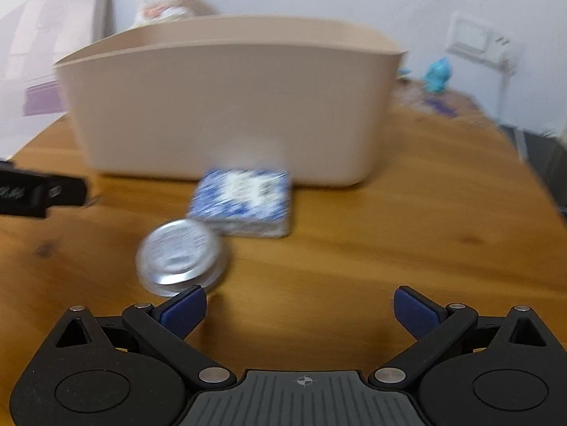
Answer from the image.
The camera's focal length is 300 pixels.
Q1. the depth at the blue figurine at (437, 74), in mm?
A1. The blue figurine at (437, 74) sits about 471 millimeters away.

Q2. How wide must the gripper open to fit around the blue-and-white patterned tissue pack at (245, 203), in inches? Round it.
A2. 3 inches wide.

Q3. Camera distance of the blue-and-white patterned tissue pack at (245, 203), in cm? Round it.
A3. That's 19 centimeters.

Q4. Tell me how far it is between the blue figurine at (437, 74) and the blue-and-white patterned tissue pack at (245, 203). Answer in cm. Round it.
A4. approx 48 centimeters

